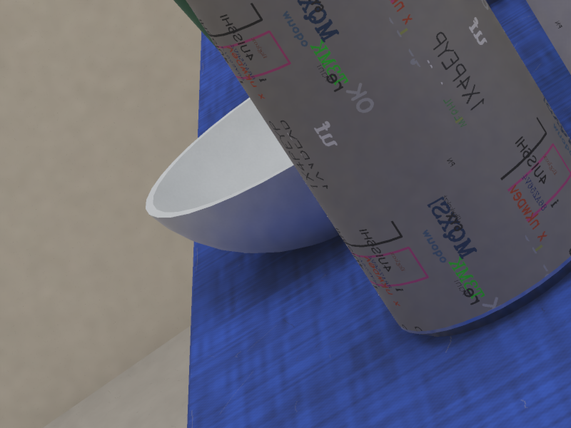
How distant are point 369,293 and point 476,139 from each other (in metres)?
0.103

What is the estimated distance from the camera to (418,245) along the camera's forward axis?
0.514m

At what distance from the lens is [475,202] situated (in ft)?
1.668

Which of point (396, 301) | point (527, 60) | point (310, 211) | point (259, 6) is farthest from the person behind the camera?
point (527, 60)

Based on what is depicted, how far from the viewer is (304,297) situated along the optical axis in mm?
628

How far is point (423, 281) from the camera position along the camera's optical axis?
52.0cm

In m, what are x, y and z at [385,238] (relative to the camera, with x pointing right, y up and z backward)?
(0.026, -0.006, -0.518)

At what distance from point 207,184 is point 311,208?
89mm

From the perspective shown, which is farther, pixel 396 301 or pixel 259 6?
pixel 396 301

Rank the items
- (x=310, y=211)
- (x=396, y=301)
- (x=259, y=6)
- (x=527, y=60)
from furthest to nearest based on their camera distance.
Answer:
(x=527, y=60) > (x=310, y=211) > (x=396, y=301) > (x=259, y=6)

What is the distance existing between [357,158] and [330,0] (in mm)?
42

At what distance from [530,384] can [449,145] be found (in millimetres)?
66

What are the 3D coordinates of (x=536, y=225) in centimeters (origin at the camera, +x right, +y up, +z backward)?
(6.4, -0.3, -51.4)

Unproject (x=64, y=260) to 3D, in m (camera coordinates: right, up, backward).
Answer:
(-0.397, -0.084, -3.600)

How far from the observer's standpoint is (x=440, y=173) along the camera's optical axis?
19.90 inches

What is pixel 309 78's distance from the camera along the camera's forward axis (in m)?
0.501

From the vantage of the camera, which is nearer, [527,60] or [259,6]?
[259,6]

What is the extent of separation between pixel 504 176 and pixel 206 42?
59.7 centimetres

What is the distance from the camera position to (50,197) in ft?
11.726

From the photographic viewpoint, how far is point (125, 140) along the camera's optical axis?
358.4cm

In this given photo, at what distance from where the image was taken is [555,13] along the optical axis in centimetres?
52.9

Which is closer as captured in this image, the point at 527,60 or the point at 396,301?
the point at 396,301

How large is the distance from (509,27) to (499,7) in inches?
1.43
